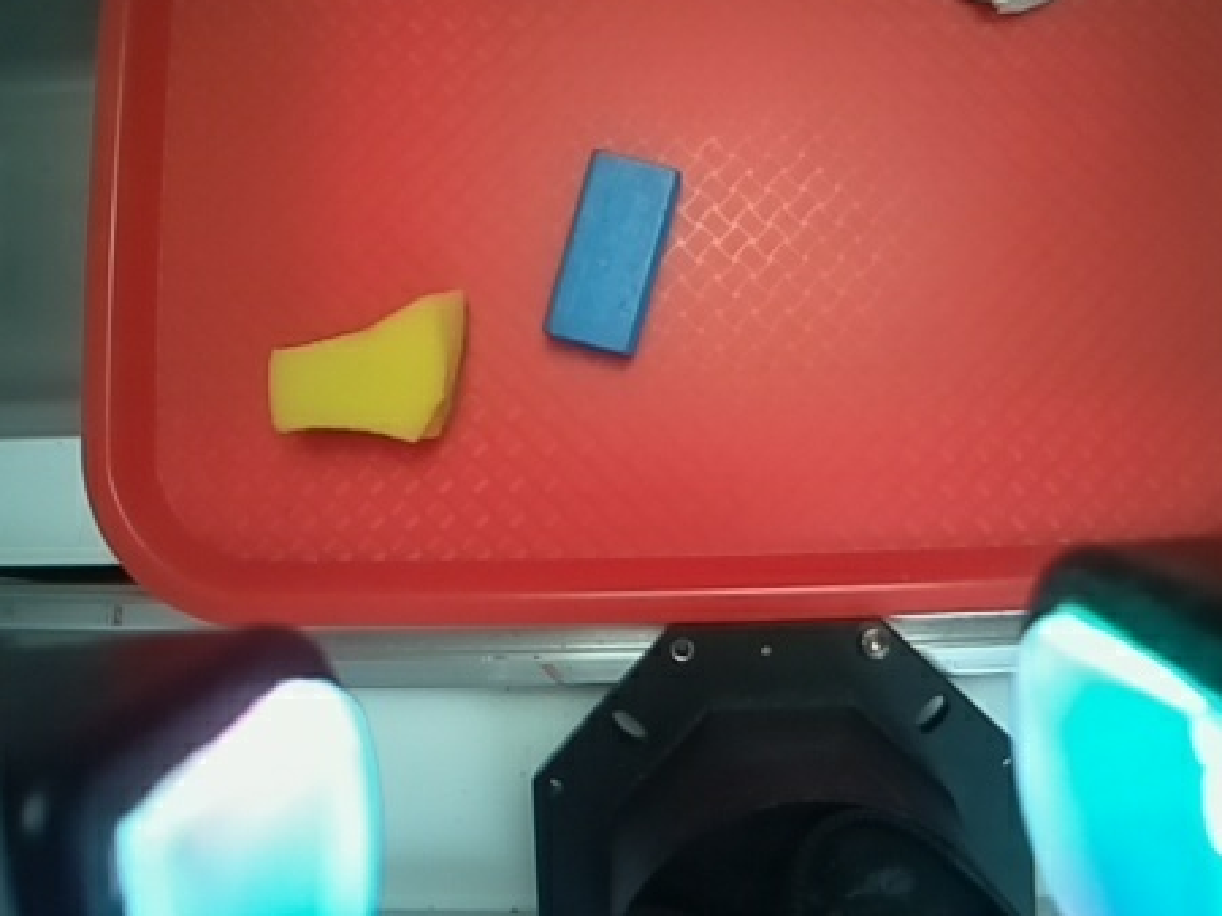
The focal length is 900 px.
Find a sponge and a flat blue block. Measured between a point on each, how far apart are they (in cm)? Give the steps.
Sponge: pixel (372, 375), depth ≈ 26.5 cm
Flat blue block: pixel (613, 253), depth ≈ 28.0 cm
Offset in the image plane ≈ 8.0 cm
Depth offset = 28.0 - 26.5 = 1.5 cm
Straight-line distance = √(offset in the image plane² + depth offset²) = √(8.0² + 1.5²) = 8.1 cm
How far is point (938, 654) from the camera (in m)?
0.28
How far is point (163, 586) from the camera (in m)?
0.28
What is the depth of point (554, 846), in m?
0.25
